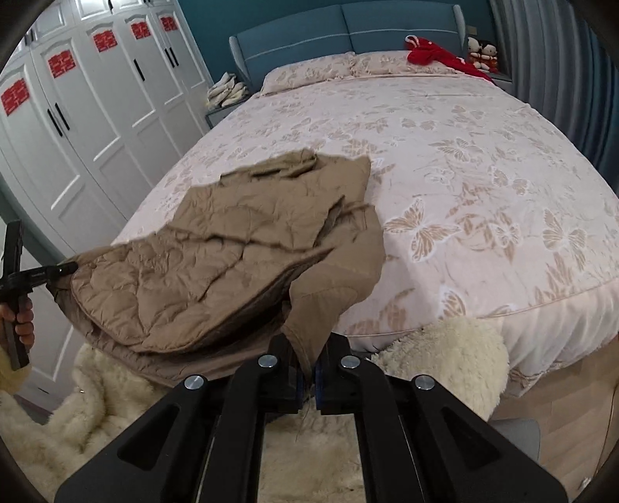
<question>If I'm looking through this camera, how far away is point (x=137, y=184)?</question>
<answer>The camera is 126.3 cm from point (x=137, y=184).</answer>
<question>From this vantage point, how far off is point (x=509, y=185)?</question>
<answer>35.8 cm or so.</answer>
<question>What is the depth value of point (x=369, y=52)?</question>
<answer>Roughly 129.0 cm from the viewpoint.</answer>
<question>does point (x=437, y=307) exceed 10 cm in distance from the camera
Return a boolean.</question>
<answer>True</answer>
